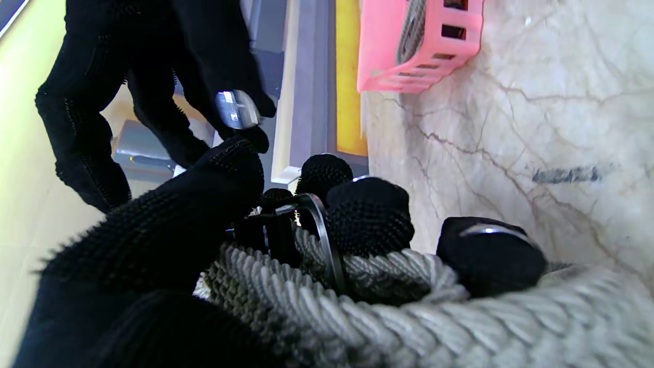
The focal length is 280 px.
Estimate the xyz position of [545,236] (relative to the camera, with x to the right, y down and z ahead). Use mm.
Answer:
(135, 33, 177)

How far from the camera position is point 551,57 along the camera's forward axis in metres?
0.184

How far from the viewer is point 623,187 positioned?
138 mm

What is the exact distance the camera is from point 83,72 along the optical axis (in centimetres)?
11.2

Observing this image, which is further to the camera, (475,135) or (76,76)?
(475,135)

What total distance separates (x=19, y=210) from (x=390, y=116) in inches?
20.85

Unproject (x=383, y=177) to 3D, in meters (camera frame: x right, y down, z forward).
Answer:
(0.091, -0.011, 0.464)

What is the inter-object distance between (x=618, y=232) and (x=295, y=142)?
0.441 metres

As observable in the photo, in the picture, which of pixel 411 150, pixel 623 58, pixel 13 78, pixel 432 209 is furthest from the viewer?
pixel 13 78

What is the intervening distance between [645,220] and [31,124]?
64.5cm

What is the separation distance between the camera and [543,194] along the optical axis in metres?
0.180

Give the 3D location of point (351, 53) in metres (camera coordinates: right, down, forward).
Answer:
(0.054, -0.293, 0.649)

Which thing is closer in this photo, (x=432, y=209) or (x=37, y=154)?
(x=432, y=209)

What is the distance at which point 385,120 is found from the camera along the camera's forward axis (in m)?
0.479

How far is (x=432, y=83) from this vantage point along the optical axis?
0.326 meters

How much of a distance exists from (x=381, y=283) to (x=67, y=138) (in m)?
0.137

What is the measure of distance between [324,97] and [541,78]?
1.406 ft

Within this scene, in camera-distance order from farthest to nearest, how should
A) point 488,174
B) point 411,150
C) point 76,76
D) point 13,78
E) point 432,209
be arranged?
point 13,78
point 411,150
point 432,209
point 488,174
point 76,76

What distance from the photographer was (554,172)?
0.573 ft

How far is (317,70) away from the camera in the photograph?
602 millimetres

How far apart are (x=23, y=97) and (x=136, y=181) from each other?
0.719 ft

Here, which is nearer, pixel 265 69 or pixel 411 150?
pixel 411 150

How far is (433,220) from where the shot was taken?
1.007ft
